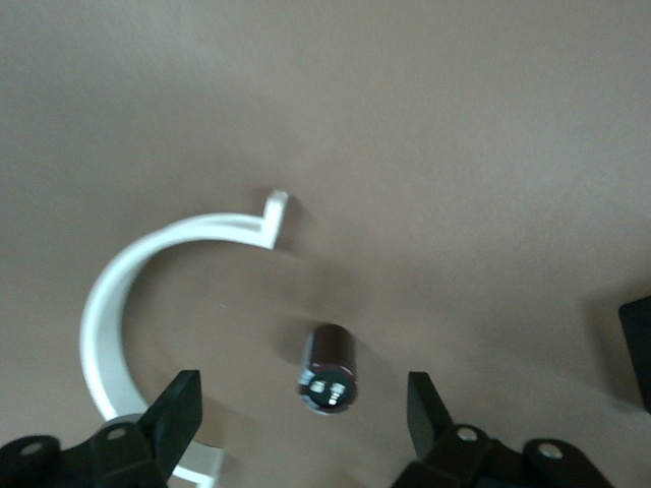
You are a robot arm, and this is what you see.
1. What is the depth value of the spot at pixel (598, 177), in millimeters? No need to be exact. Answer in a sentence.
From where the picture was taken, the spot at pixel (598, 177) is about 204 mm away.
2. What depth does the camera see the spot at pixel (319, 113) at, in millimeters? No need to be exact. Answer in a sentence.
The distance between the lens and the spot at pixel (319, 113) is 204 mm.
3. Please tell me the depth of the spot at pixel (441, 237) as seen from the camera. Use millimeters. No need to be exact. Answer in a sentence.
In camera coordinates, the spot at pixel (441, 237) has a depth of 215 mm.
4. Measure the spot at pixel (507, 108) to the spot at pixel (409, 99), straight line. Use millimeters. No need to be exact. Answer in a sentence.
The estimated distance from the spot at pixel (409, 99) to the spot at pixel (507, 108) is 50 mm.
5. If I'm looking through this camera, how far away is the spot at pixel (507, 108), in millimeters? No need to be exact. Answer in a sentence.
The distance between the lens and the spot at pixel (507, 108) is 200 mm.
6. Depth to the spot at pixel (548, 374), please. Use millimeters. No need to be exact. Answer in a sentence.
The camera is separated from the spot at pixel (548, 374) by 229 mm.
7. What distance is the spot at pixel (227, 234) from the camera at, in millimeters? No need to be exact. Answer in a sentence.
The distance from the camera to the spot at pixel (227, 234) is 199 mm.
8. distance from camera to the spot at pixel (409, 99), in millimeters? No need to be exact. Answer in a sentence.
The spot at pixel (409, 99) appears at a camera distance of 201 mm.
